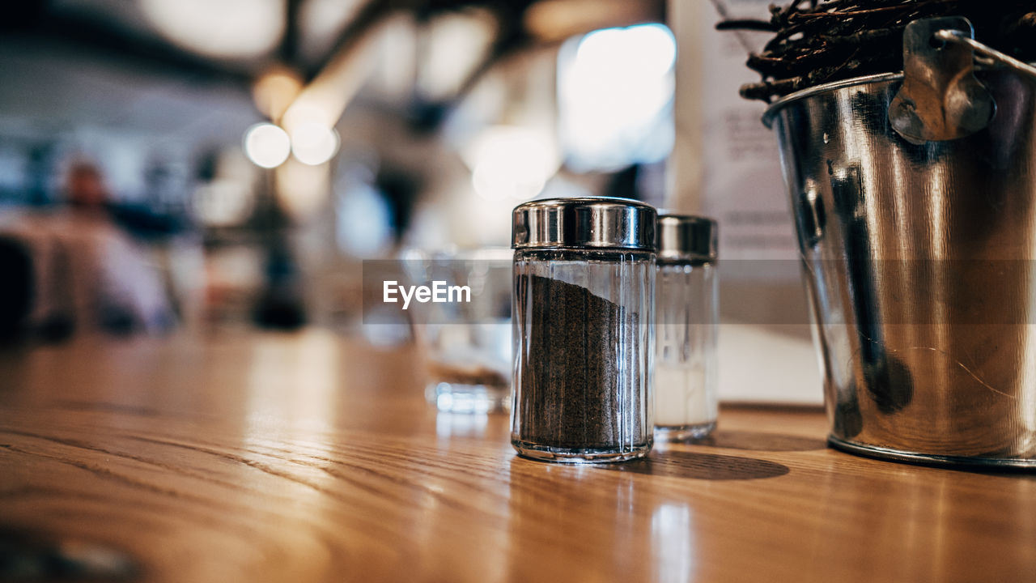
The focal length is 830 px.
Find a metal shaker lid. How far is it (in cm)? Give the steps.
Position in the image: (583, 224)
Edges: (511, 224), (655, 222)
Apparent span = sqrt((655 - 511)^2 + (224 - 222)^2) = 144 px
Real span ≈ 4.1 cm
Depth = focal length * real span / apparent span = 830 * 4.1 / 144 = 23.6 cm
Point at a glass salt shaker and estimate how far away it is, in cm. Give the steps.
Position in the image: (583, 330)
Edges: (581, 461), (585, 199)
Apparent span = sqrt((585 - 581)^2 + (461 - 199)^2) = 262 px
Real span ≈ 7.6 cm
Depth = focal length * real span / apparent span = 830 * 7.6 / 262 = 24.1 cm
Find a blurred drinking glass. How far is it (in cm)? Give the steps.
Position in the image: (464, 327)
Edges: (456, 252), (473, 412)
Apparent span = sqrt((473 - 456)^2 + (412 - 252)^2) = 161 px
Real span ≈ 7.6 cm
Depth = focal length * real span / apparent span = 830 * 7.6 / 161 = 39.2 cm
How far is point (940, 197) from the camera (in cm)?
21.9
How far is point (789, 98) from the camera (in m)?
0.245
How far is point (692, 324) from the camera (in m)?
0.303
